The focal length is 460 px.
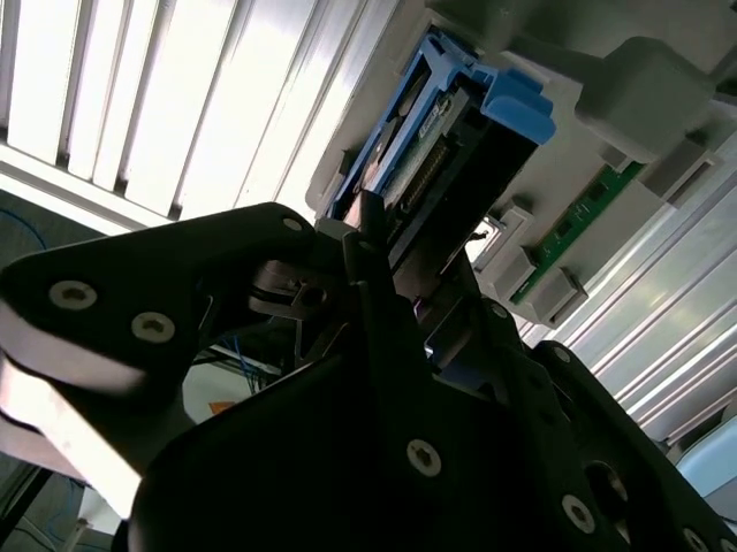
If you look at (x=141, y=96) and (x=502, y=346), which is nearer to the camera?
(x=502, y=346)

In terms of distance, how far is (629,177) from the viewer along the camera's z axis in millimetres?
258

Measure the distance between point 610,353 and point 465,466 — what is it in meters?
0.351

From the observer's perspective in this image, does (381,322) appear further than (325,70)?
No

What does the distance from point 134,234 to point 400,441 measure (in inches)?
2.41

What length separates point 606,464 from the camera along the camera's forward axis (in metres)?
0.097

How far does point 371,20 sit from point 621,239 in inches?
8.49

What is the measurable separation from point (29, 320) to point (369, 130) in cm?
24.0

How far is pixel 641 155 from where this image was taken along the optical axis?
0.471ft

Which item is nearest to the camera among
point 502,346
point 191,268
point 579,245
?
point 191,268

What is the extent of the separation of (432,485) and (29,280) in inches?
2.59

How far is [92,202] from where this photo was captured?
32.4 cm

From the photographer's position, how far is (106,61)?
0.270 meters

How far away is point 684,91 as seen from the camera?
133 mm

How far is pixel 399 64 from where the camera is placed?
256 millimetres

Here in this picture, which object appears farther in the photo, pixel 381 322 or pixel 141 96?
pixel 141 96

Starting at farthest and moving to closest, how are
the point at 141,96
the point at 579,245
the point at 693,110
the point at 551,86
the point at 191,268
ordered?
1. the point at 579,245
2. the point at 141,96
3. the point at 551,86
4. the point at 693,110
5. the point at 191,268

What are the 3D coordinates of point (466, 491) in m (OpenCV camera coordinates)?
(0.015, 0.033, 0.069)

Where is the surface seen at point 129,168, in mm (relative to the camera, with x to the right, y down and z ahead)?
(-161, -71, 308)

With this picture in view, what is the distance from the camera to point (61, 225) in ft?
4.160

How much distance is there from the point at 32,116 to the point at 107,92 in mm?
57

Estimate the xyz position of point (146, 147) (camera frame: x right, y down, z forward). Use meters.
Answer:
(-0.145, -0.083, 0.298)

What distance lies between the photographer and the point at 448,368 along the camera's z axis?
12.4cm
